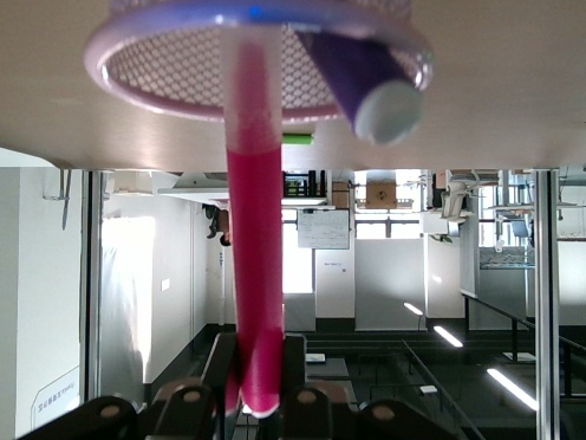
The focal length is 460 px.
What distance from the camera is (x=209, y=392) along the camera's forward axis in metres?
0.12

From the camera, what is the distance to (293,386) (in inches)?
5.00

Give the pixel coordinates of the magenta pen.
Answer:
[255,254]

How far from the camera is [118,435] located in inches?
4.23

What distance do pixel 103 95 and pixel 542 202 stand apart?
3.768 ft

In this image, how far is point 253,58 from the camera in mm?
112

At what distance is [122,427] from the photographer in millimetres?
109

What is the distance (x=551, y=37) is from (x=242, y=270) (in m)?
0.31

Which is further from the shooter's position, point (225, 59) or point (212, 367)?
point (212, 367)

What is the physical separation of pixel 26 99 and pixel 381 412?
1.714ft

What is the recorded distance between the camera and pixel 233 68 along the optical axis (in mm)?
113

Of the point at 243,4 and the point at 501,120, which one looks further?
the point at 501,120

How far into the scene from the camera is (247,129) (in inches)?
4.66

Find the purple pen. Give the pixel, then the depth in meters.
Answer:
[353,79], 0.091 meters

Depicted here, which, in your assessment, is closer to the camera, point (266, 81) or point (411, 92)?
point (411, 92)

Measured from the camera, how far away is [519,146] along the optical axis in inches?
30.53

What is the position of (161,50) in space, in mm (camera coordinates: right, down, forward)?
(-36, -46, 121)

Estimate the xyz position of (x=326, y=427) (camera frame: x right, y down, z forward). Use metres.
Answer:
(0.008, 0.048, 0.108)
